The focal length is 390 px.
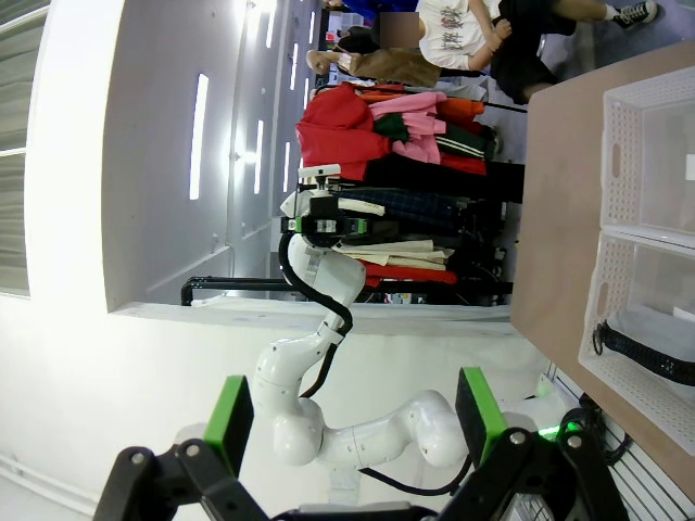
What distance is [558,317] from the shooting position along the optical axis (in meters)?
0.733

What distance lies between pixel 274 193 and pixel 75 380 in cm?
420.3

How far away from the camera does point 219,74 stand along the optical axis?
316.3 cm

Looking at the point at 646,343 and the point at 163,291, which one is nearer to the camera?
the point at 646,343

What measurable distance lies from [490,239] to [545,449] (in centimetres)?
328.7

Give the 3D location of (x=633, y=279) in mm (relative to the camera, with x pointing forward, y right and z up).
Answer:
(501, 446, -19)

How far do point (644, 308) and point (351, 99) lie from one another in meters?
1.584

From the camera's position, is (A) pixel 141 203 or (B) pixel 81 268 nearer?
(B) pixel 81 268

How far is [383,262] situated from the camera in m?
1.915

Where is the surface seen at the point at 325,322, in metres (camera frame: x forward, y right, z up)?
(0.855, -0.050, -0.122)

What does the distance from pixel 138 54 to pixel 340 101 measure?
1.259 meters

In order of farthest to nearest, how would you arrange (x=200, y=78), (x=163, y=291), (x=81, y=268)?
(x=200, y=78) > (x=163, y=291) > (x=81, y=268)

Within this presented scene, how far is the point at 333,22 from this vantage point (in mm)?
5805

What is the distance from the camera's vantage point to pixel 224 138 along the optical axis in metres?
3.550

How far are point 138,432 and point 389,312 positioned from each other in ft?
5.395

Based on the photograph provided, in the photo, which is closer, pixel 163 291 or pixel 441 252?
pixel 441 252

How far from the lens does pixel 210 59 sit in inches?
113.03

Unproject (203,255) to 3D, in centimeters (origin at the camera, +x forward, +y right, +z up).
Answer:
(335.3, -129.0, 10.4)

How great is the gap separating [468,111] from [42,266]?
7.993 ft

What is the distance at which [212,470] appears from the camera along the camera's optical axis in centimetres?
9.6

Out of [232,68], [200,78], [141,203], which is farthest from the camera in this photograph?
[232,68]

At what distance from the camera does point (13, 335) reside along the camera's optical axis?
1808mm

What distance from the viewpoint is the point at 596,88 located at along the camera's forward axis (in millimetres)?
575
